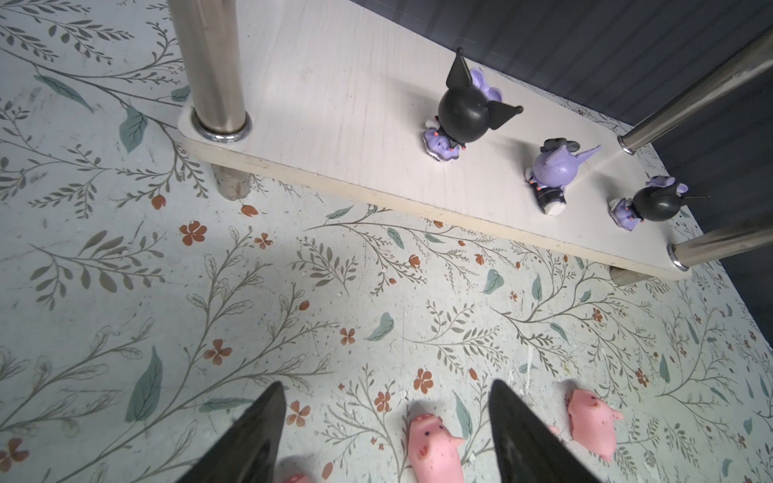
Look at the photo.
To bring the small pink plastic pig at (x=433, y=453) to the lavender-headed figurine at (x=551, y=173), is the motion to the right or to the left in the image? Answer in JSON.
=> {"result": "right"}
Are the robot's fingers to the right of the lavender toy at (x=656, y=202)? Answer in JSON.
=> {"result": false}
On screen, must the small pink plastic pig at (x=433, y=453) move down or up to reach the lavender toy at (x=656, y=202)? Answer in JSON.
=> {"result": "up"}
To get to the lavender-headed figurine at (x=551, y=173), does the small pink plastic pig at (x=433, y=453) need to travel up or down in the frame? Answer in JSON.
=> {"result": "up"}
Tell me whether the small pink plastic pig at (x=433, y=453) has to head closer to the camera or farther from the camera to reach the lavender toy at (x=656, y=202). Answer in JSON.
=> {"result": "farther"}
